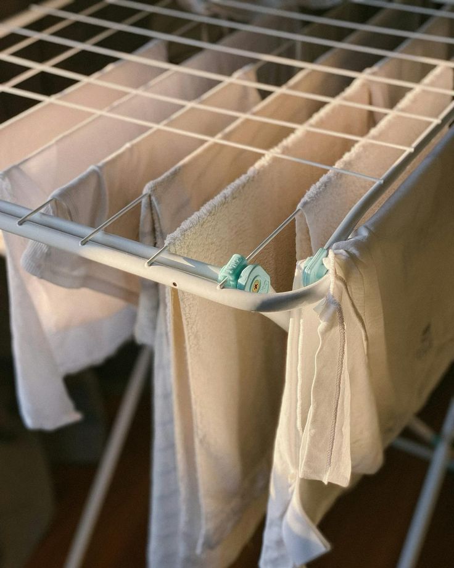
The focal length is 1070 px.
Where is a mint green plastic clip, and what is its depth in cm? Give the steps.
Location: (244, 276)
Edge pixels: (221, 268), (269, 284)
Size in the image = sqrt((269 - 221)**2 + (284 - 268)**2) = 51 px
True size ~ 4.8 cm
Distance = focal length * true size / size in the image = 1070 * 4.8 / 51 = 100.7 cm
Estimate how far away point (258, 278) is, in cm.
102.4
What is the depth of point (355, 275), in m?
1.037
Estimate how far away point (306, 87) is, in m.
1.377
